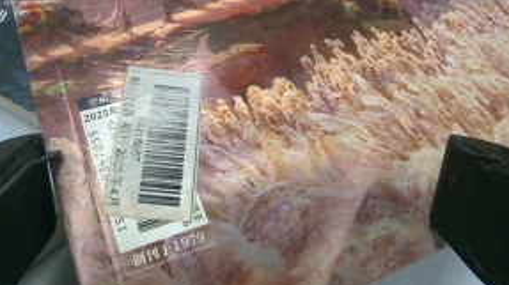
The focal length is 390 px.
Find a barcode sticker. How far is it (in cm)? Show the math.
Pixel: (153, 151)
Edges: (114, 140), (197, 148)
Size in the image = √((197 - 114)² + (148 - 140)²) = 83 px
Physical size ≈ 1.7 cm
Depth = focal length · physical size / size in the image = 390 · 1.7 / 83 = 8.0 cm
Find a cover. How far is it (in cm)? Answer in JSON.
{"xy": [385, 52], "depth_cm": 10.3}
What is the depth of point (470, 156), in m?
0.075
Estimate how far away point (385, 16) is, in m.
0.109
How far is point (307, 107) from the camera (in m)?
0.091
